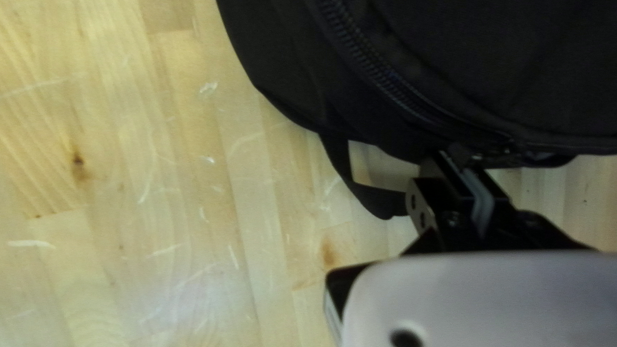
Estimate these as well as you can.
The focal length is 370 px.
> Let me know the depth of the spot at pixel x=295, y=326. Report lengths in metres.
Around 0.277m
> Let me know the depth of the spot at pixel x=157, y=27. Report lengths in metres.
Around 0.199m
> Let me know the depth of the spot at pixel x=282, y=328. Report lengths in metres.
Around 0.274m
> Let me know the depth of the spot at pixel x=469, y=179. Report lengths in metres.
Around 0.131m
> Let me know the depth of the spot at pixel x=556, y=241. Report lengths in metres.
Around 0.106m
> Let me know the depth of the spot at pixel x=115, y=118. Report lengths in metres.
Around 0.202m
